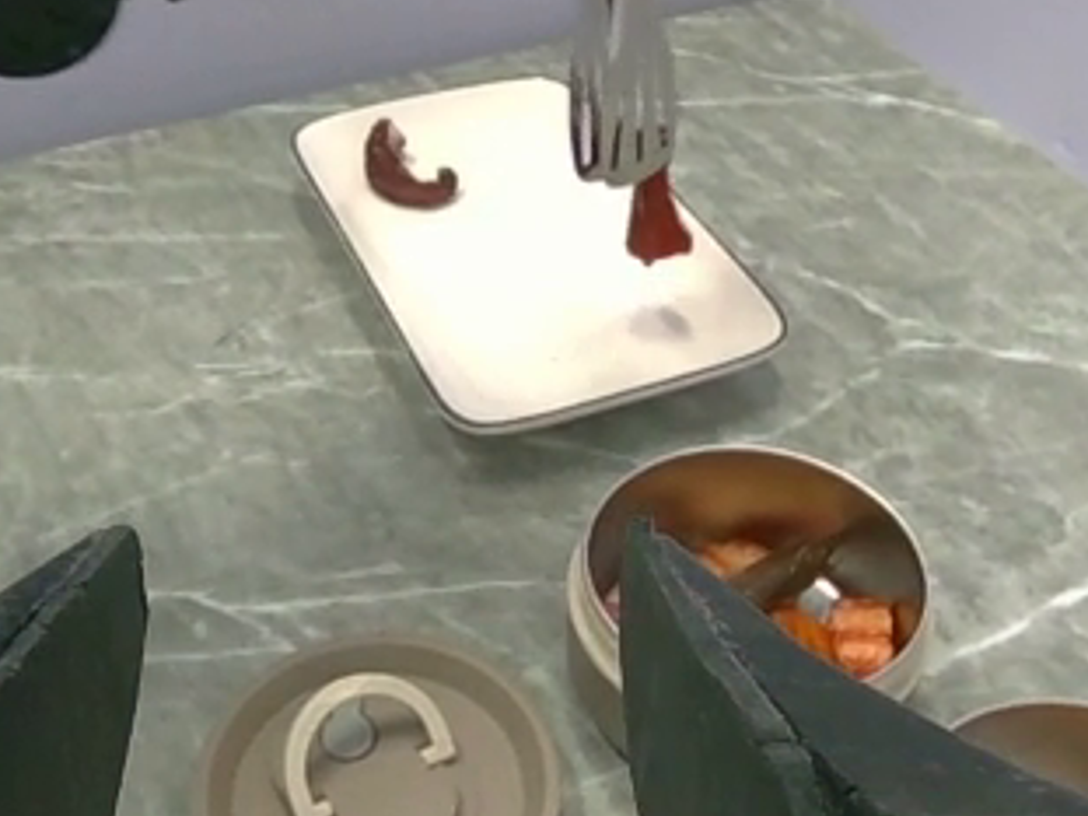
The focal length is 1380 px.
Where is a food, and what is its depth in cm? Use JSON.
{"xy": [400, 187], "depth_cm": 67.8}
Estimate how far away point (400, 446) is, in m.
0.566
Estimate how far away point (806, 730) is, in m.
0.089
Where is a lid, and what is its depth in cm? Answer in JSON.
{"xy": [376, 810], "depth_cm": 42.0}
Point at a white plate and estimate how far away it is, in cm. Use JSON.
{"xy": [523, 309], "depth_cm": 61.3}
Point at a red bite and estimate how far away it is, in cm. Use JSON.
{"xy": [655, 222], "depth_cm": 58.4}
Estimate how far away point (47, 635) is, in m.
0.113
